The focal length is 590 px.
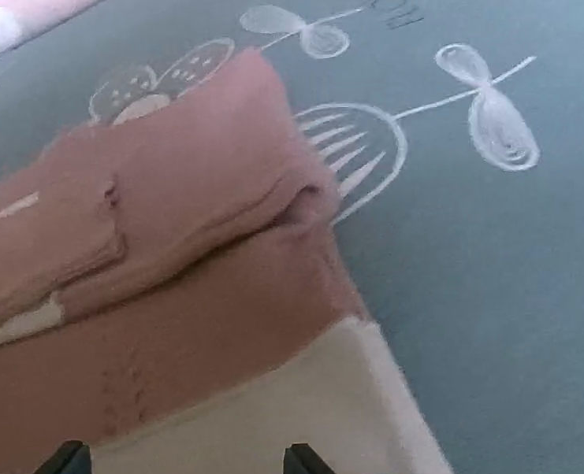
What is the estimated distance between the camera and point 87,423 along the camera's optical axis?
230 mm

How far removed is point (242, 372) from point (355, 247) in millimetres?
74

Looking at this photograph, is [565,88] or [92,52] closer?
[565,88]

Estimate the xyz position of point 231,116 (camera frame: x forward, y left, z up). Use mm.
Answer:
(338, 34, 71)

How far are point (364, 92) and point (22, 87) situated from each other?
41.7 centimetres

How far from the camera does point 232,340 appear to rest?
0.781 ft

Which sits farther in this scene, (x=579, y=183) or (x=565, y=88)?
(x=565, y=88)

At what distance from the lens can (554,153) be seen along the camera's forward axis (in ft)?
0.863

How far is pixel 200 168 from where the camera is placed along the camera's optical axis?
1.031ft

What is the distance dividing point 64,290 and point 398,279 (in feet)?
0.551

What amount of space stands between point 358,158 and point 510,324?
125mm

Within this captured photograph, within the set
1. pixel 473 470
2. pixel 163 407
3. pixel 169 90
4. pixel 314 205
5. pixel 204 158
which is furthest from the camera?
pixel 169 90

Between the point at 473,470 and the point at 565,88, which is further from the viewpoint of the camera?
the point at 565,88

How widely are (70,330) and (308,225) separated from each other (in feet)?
0.414

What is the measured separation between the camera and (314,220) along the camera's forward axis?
268 mm

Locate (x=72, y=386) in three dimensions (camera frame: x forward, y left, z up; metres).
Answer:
(0.246, 0.099, -0.067)

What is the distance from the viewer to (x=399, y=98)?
0.326 metres

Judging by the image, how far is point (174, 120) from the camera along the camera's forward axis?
352 mm

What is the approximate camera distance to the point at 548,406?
18.3cm

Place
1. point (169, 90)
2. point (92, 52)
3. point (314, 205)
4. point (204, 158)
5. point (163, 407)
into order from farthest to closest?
point (92, 52) → point (169, 90) → point (204, 158) → point (314, 205) → point (163, 407)

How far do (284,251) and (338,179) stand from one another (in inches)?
2.09

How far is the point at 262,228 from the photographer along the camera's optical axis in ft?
0.896

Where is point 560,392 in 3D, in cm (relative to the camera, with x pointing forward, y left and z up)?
(18.5, -9.6, -5.0)
